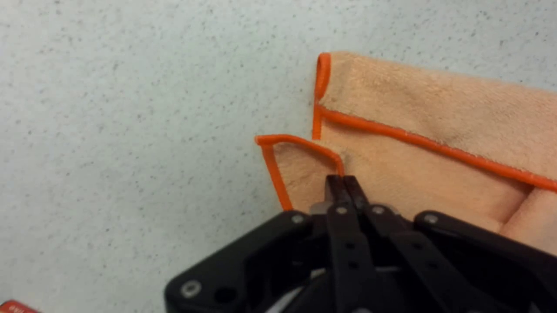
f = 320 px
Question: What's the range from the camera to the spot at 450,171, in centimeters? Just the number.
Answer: 19.6

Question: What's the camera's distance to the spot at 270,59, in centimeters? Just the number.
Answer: 19.4

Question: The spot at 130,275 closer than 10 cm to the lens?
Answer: no

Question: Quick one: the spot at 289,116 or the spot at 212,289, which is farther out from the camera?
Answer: spot at 289,116

